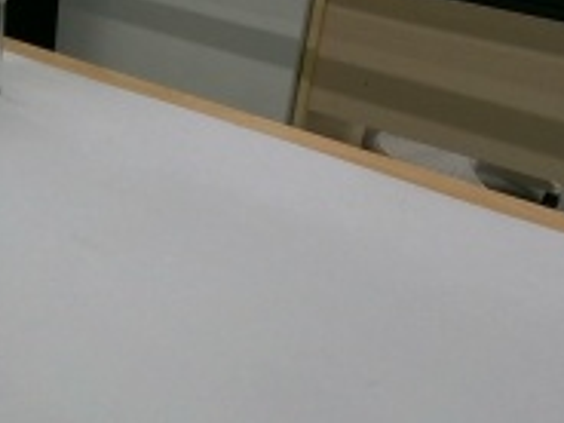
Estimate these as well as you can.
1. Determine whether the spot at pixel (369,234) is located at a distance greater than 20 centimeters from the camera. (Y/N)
Y
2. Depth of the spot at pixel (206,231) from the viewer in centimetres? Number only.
35.9
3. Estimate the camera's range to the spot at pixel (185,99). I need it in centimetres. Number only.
62.1
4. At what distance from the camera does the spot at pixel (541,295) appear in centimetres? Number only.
36.0
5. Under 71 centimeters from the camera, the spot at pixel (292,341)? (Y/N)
Y
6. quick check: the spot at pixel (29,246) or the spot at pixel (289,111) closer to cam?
spot at pixel (29,246)
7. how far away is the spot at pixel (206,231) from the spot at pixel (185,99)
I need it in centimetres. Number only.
29.2
